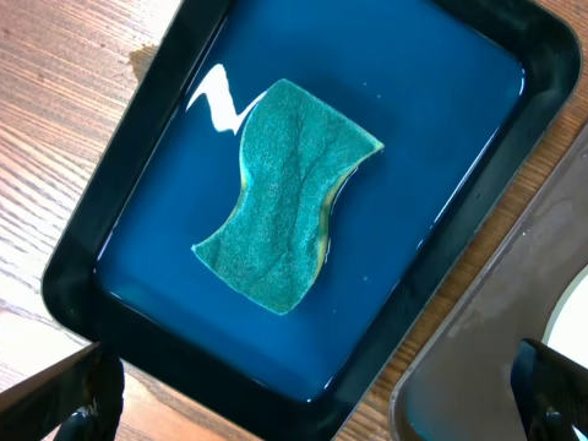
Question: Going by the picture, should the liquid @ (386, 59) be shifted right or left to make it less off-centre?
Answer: left

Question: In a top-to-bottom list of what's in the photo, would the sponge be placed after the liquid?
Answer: yes

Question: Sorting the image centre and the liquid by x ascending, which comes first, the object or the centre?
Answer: the centre

